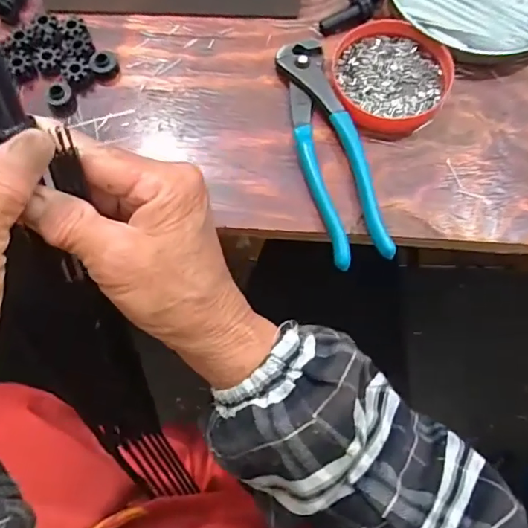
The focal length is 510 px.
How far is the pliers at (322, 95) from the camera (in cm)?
33.2
